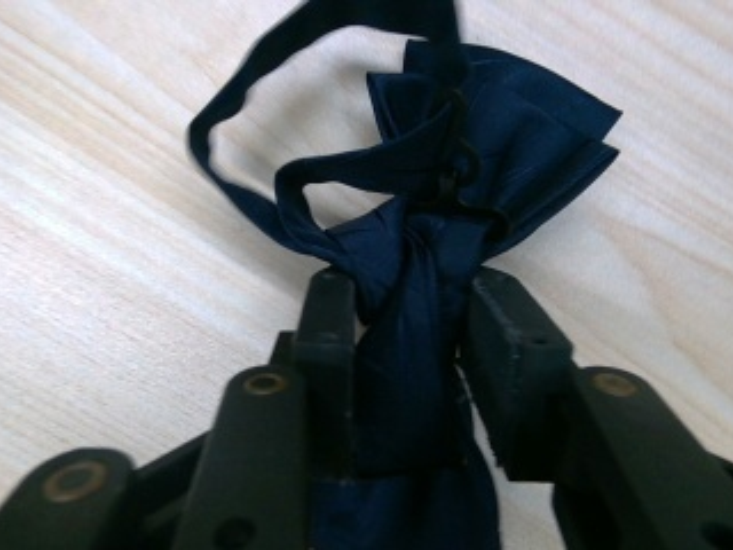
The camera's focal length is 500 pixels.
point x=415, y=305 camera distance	9.4 cm
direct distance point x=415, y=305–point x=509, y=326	2.1 cm
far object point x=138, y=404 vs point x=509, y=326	point x=138, y=404
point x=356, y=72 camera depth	10.8 cm
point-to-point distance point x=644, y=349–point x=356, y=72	9.6 cm
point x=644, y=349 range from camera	12.3 cm
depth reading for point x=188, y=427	12.0 cm
